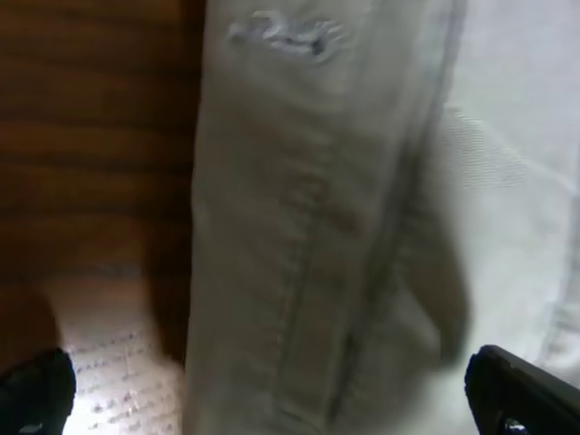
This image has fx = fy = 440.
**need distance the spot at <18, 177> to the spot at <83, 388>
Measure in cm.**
5.3 cm

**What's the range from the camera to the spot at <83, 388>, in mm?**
104 mm

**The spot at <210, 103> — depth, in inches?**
4.4 in

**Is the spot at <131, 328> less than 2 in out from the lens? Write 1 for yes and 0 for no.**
0

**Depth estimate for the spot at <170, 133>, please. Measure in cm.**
11.1 cm

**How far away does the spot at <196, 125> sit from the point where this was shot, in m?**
0.114 m

